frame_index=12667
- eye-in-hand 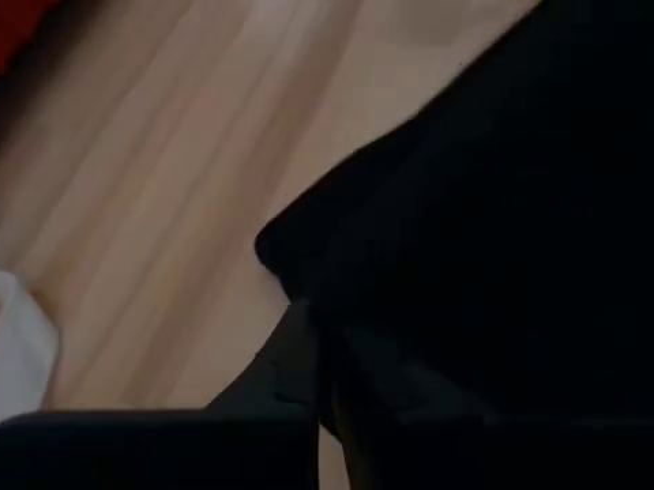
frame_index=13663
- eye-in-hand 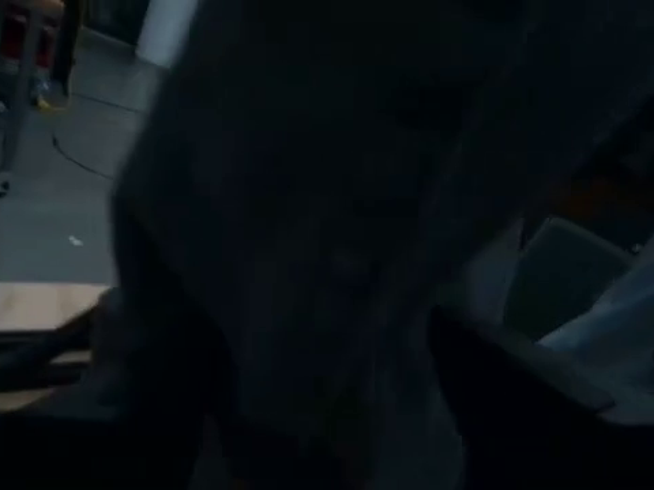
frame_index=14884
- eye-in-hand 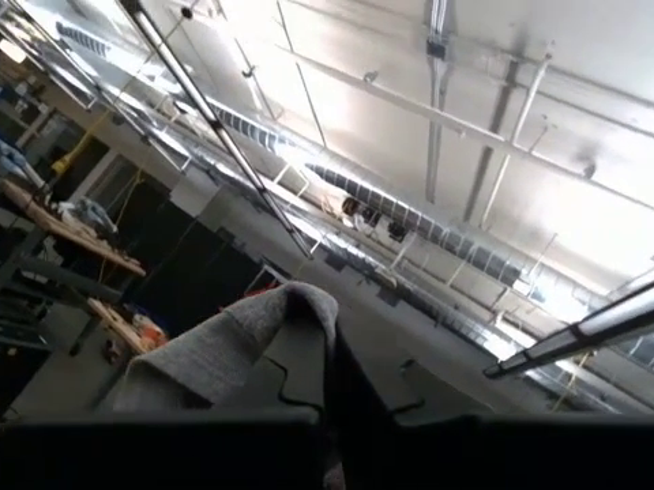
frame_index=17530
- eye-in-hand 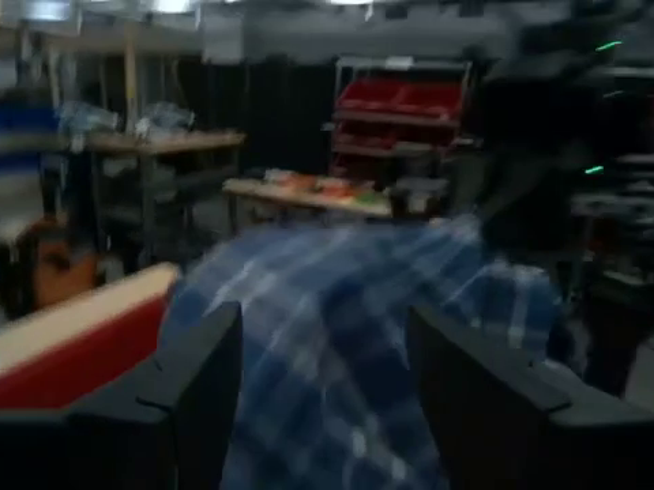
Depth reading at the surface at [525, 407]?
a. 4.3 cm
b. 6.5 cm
b
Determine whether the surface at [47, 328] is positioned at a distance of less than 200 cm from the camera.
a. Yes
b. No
a
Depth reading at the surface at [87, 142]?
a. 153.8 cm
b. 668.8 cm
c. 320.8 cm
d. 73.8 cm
c
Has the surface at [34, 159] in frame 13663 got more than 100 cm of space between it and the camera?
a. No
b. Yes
b
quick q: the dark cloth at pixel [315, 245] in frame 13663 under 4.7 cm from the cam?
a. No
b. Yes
a
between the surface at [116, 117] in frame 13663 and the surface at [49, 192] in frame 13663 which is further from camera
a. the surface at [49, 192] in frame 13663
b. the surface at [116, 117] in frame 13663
b
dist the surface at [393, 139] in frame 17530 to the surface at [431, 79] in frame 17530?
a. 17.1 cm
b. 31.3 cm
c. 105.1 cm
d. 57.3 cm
d
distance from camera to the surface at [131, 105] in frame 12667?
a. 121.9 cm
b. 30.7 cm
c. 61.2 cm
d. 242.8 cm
b
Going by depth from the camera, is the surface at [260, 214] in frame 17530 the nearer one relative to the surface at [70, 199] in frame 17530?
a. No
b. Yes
a
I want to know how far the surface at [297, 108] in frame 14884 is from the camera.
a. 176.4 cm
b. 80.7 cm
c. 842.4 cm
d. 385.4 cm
d
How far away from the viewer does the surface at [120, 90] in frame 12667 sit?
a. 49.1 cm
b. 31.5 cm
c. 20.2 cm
b
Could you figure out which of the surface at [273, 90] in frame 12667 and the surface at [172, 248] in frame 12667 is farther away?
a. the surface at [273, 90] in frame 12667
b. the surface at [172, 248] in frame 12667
a
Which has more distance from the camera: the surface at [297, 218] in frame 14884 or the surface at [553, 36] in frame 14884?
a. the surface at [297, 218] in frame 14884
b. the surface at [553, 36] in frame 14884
a
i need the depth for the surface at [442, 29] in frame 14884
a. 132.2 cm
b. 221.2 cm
b
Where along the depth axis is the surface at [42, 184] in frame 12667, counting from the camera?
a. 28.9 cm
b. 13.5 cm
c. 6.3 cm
a
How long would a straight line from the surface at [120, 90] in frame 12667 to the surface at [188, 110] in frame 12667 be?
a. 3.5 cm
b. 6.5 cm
b
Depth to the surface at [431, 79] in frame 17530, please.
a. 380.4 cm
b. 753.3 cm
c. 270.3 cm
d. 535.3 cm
a
